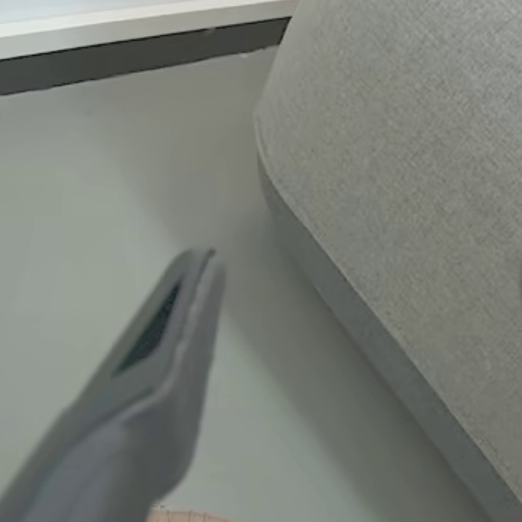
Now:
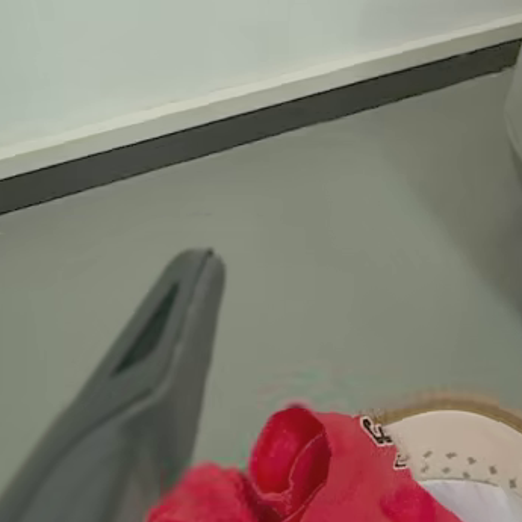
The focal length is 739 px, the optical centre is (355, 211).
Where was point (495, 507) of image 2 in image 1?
out of view
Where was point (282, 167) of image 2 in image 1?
out of view
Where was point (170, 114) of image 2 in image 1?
out of view
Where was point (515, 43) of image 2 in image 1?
[271, 25]
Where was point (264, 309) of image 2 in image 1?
out of view
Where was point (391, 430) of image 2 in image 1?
out of view
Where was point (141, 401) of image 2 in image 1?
on the gripper
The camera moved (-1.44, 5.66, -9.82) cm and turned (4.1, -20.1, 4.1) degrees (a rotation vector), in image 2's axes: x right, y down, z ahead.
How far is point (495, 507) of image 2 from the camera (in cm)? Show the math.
Same point in image 1: out of view, so can't triangulate
Depth by eye ≈ 44.3 cm
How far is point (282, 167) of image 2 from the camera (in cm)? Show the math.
Same point in image 1: out of view, so can't triangulate
Depth by eye ≈ 76.3 cm
